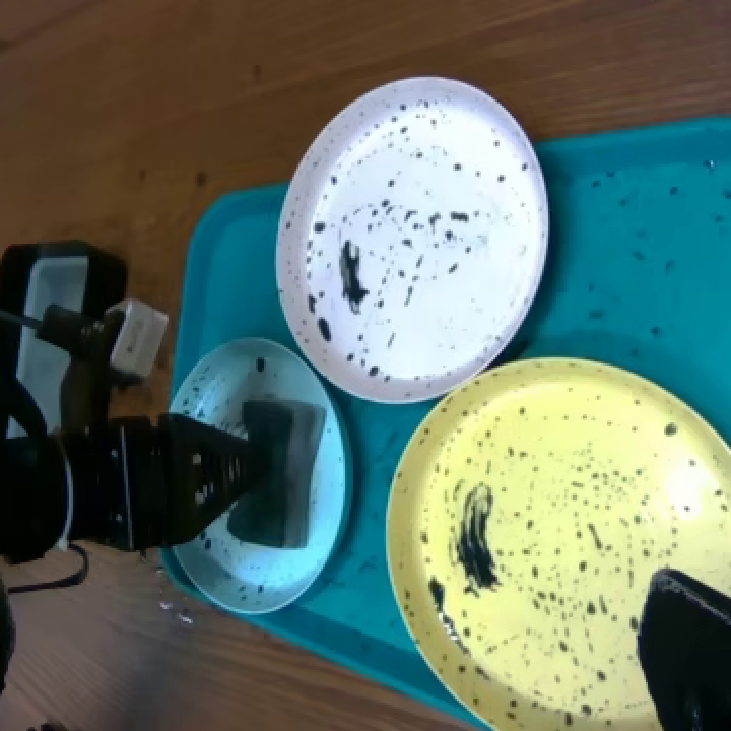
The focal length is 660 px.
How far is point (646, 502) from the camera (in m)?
0.303
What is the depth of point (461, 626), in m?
0.355
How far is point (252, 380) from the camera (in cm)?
48.1
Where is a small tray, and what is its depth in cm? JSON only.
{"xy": [679, 297], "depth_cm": 30.5}
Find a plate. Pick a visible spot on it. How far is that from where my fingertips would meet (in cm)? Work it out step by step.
Where the fingertips would meet: pixel (321, 604), depth ≈ 9.5 cm
Plate: pixel (413, 220), depth ≈ 39.0 cm
Ahead = object depth − fingertip depth = 39.0 − 9.5 = 29.5 cm
Right of the fingertips ≈ 5.4 cm
Down from the fingertips ≈ -11.9 cm
Distance = √(ahead² + right² + down²) = √(29.5² + 5.4² + (-11.9)²) = 32.3 cm
